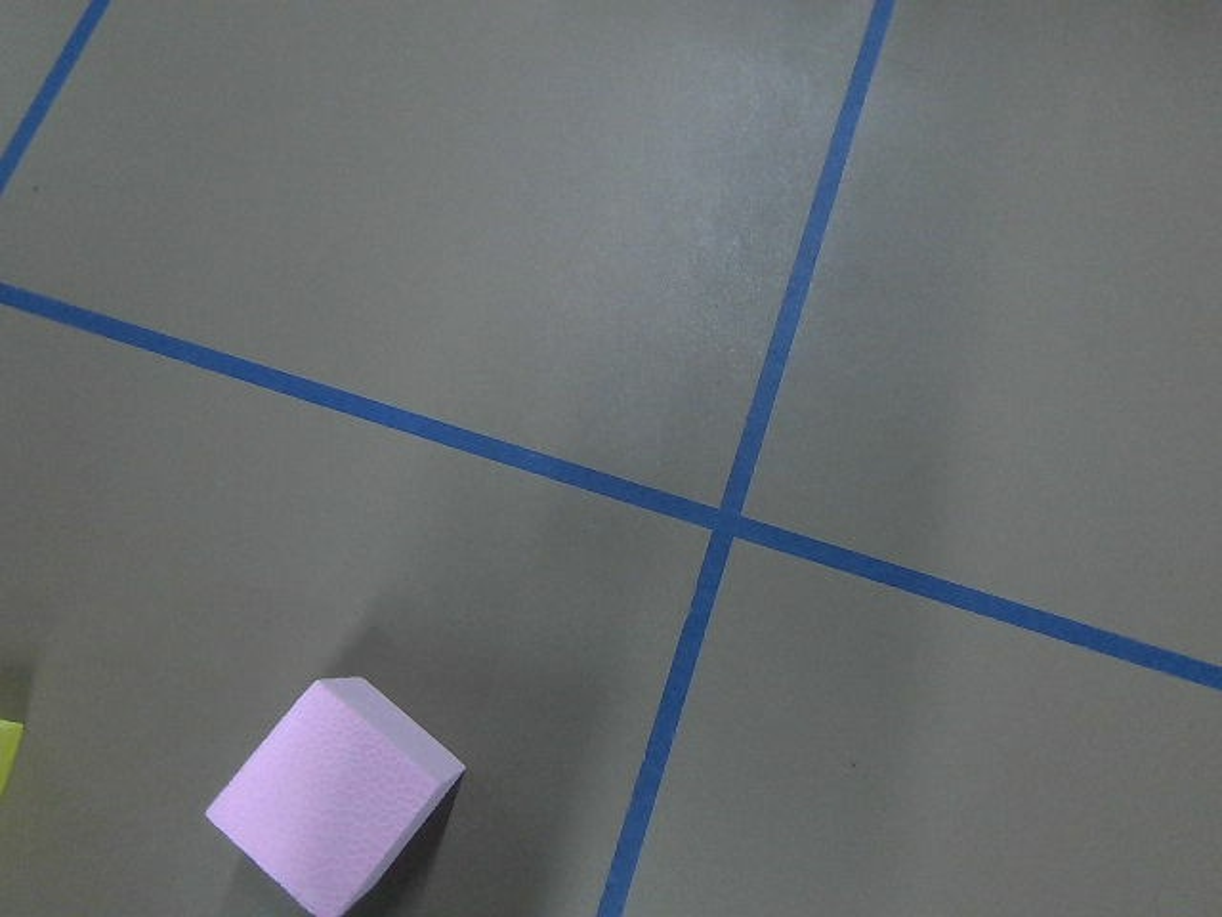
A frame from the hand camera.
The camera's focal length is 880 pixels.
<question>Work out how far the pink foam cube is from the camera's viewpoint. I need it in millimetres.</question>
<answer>~314 millimeters.</answer>
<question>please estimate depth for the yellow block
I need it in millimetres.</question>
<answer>~373 millimeters.</answer>
